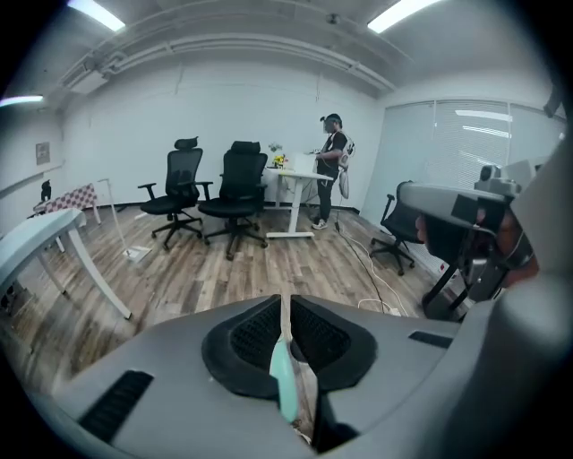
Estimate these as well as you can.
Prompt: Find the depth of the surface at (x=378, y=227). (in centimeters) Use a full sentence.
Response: In camera coordinates, the surface at (x=378, y=227) has a depth of 228 centimeters.

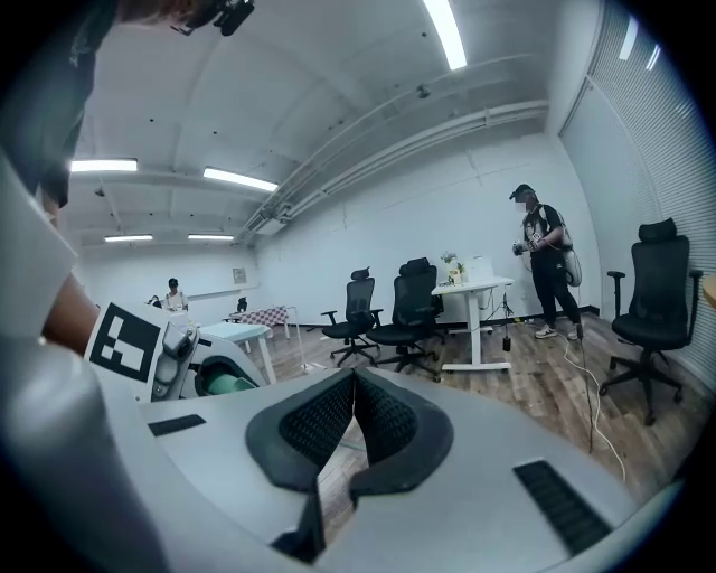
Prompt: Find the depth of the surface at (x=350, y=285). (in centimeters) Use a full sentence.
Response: In camera coordinates, the surface at (x=350, y=285) has a depth of 239 centimeters.

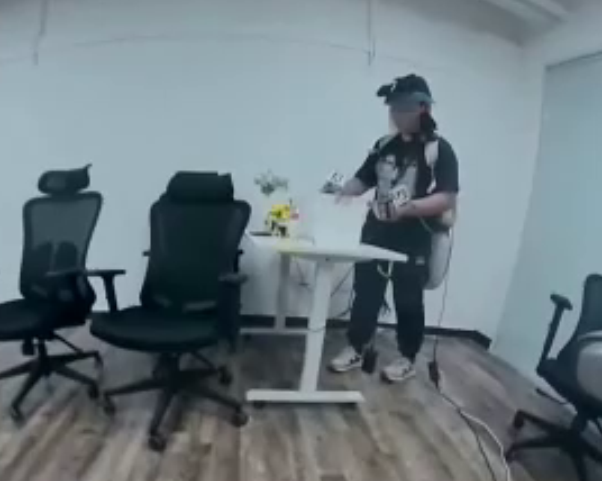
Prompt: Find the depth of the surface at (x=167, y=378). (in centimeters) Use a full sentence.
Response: In camera coordinates, the surface at (x=167, y=378) has a depth of 130 centimeters.

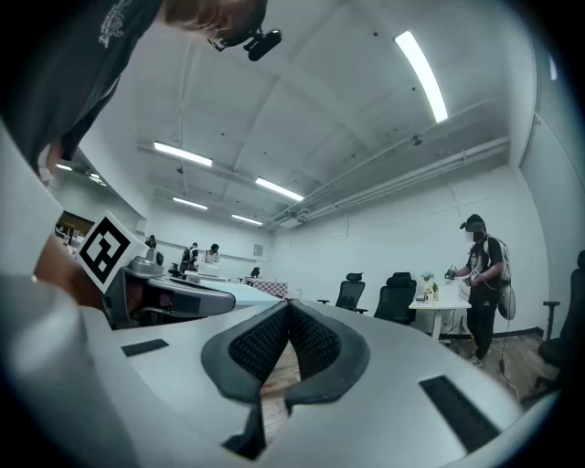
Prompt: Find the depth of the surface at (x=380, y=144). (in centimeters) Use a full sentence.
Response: In camera coordinates, the surface at (x=380, y=144) has a depth of 237 centimeters.

